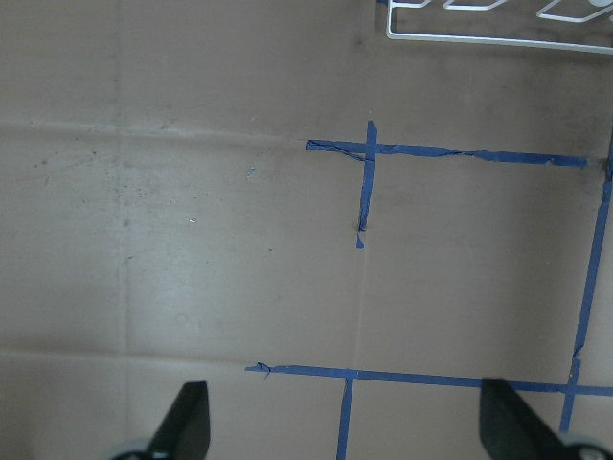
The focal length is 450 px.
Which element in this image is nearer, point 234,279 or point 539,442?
point 539,442

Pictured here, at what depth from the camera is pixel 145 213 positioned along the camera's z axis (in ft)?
1.507

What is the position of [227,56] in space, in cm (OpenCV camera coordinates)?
(-7.9, -16.9, 43.3)

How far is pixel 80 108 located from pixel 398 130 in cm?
31.7

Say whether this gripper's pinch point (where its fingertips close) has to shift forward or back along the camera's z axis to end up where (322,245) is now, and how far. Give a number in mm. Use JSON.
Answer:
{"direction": "forward", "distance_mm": 301}

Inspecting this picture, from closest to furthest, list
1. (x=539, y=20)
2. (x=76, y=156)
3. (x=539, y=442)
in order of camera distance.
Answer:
(x=539, y=442) < (x=539, y=20) < (x=76, y=156)

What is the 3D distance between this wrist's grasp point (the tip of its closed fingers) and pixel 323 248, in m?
0.304

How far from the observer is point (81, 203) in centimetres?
45.9

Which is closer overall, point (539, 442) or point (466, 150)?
point (539, 442)

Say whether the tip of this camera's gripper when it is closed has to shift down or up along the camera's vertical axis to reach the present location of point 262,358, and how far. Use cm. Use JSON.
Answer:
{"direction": "down", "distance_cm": 8.2}

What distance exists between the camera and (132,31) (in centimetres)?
43.0

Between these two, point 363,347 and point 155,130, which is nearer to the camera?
point 155,130

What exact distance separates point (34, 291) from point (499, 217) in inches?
19.48

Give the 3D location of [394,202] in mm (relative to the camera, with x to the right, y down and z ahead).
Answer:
(87, -28, 452)

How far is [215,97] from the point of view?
1.441 feet

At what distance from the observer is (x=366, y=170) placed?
448mm

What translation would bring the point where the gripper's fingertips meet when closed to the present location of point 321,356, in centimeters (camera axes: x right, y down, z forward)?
(0.2, 7.8, 32.0)

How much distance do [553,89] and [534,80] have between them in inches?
0.80

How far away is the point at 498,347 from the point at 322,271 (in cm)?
20.5

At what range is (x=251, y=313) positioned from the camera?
0.475 metres

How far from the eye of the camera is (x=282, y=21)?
1.399 ft

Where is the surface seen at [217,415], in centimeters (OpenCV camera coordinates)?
(-10.1, 20.6, 49.5)

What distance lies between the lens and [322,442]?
49.8cm

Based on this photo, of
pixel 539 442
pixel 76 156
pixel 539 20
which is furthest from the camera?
pixel 76 156

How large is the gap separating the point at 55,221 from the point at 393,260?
0.354 meters

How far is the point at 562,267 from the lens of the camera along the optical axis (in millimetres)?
459

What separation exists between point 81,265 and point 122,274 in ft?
0.142
